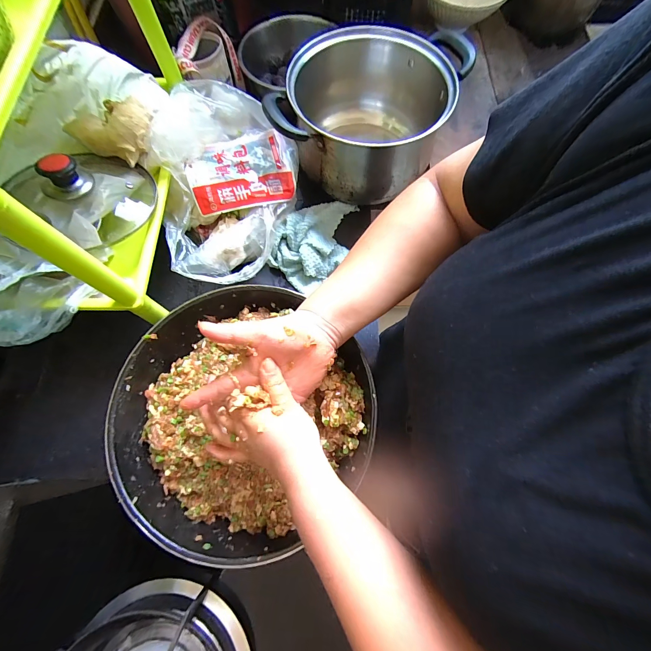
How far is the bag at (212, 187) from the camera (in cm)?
45.6
